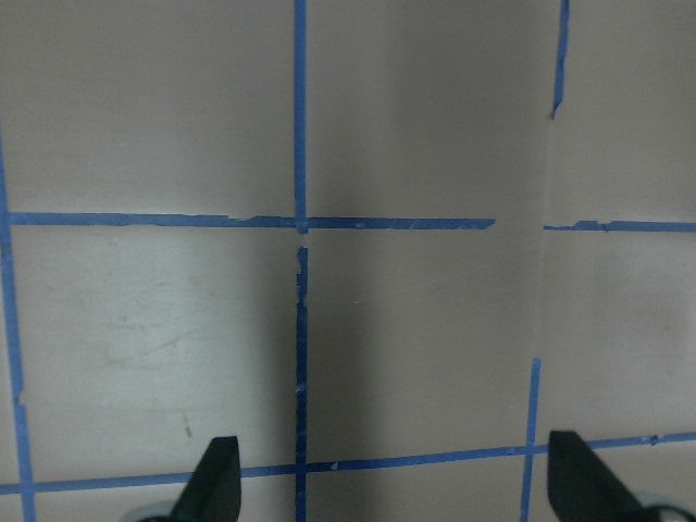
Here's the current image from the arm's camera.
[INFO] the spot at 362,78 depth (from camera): 45 centimetres
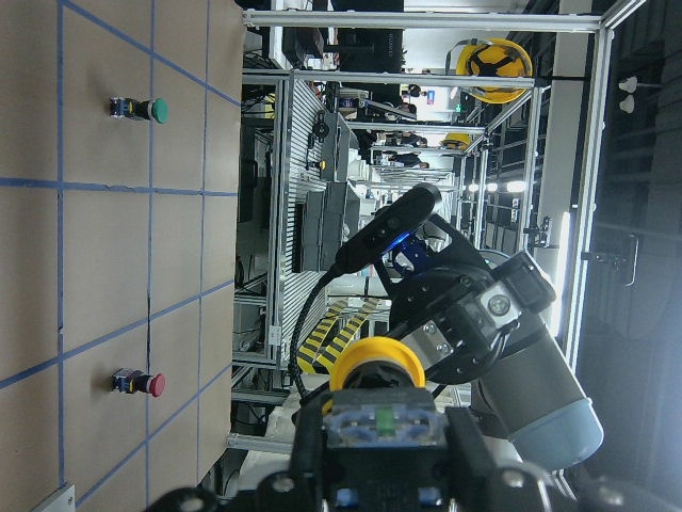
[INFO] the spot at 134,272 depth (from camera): 87 centimetres
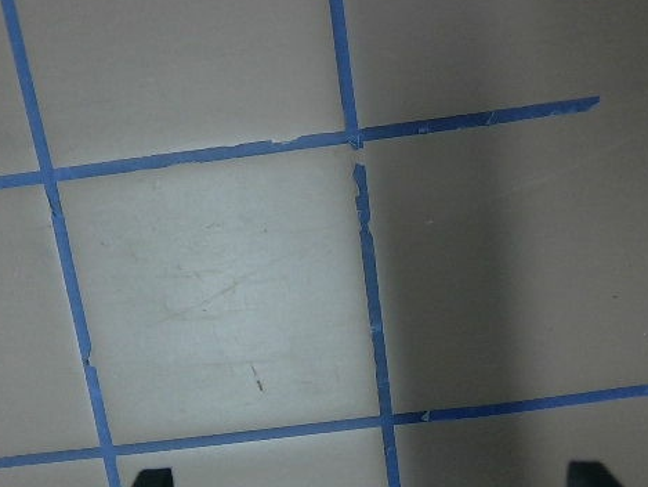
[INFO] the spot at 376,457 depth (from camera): 55 centimetres
